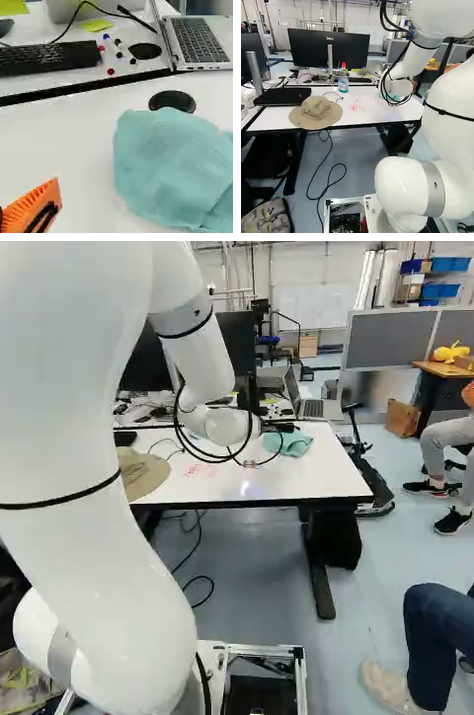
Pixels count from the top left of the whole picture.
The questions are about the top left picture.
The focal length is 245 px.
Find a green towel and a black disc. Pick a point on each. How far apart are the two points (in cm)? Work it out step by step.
Green towel: at (180, 168), depth ≈ 31.2 cm
Black disc: at (172, 100), depth ≈ 47.3 cm
Offset across the image ≈ 10.5 cm
Depth offset = 47.3 - 31.2 = 16.1 cm
Total distance = √(offset across the image² + depth offset²) = √(10.5² + 16.1²) = 19.2 cm
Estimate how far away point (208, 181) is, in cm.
29.5
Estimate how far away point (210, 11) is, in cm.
213.4
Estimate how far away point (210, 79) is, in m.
0.532
